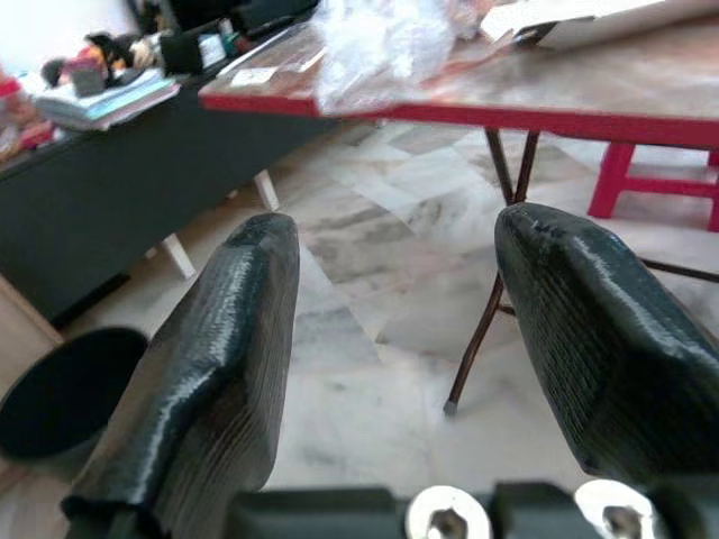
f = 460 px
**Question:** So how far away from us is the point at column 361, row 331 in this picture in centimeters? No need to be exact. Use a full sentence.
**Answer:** The camera is separated from the point at column 361, row 331 by 112 cm.

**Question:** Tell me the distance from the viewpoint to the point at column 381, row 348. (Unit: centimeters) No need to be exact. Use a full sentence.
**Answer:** From where the picture was taken, the point at column 381, row 348 is about 107 cm away.

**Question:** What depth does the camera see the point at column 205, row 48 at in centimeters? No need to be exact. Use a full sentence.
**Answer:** The scene depth at the point at column 205, row 48 is 120 cm.

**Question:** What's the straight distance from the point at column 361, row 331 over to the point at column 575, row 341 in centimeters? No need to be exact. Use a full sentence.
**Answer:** Measured point to point, the point at column 361, row 331 and the point at column 575, row 341 are 107 cm apart.

